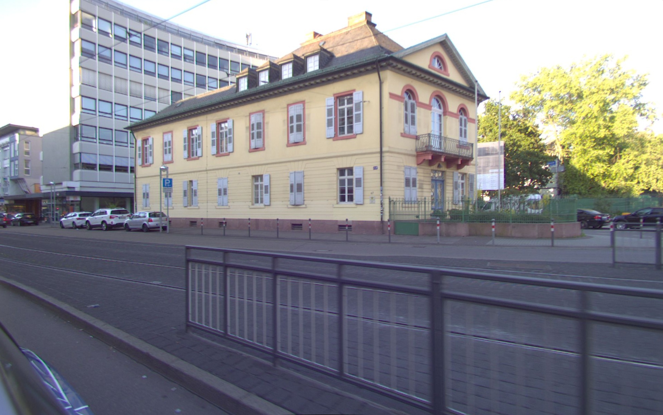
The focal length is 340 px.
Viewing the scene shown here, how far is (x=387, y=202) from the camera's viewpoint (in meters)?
18.1

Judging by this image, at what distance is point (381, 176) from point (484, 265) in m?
10.4

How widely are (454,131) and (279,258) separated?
16857 millimetres

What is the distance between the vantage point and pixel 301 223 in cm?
2121

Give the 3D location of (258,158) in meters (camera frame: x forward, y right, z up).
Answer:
(23.33, -4.61, 3.11)

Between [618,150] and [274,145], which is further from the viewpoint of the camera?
[618,150]

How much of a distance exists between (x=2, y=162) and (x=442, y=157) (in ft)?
228

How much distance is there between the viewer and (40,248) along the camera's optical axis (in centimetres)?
1356

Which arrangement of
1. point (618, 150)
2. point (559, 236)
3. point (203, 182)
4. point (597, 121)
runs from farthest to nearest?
point (618, 150) > point (597, 121) > point (203, 182) > point (559, 236)

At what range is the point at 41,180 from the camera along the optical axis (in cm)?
5293

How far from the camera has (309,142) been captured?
820 inches

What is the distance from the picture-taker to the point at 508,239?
48.2ft

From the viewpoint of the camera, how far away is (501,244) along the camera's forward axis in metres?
13.2

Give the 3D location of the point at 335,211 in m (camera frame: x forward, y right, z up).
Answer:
(19.85, 0.54, -0.31)

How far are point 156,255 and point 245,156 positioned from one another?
14.2 meters

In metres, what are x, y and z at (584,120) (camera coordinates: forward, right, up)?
(43.53, 32.55, 10.55)

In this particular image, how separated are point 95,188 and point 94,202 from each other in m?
1.63

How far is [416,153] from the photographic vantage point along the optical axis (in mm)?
19404

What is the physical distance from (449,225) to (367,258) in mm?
8204

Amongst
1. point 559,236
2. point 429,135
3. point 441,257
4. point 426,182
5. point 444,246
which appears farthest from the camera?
point 426,182

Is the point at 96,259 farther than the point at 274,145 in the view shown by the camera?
No

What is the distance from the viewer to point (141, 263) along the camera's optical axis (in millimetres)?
9396

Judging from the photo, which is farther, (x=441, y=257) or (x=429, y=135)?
(x=429, y=135)
